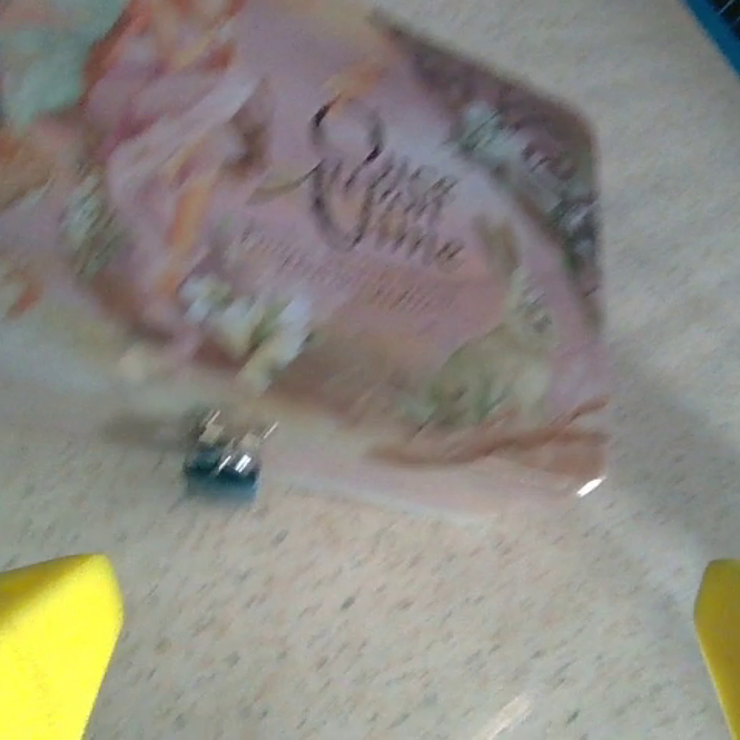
For a straight-on approach to the pink tin near (367, 247), what lateral and vertical repositioning does the gripper need first in cm?
Answer: left 1.3 centimeters, up 1.9 centimeters
how far is the pink tin near (367, 247) in front of gripper along the direction its pointing
Options: 12.5 centimeters | 35.1 centimeters | 24.9 centimeters | 17.7 centimeters
Answer: 12.5 centimeters
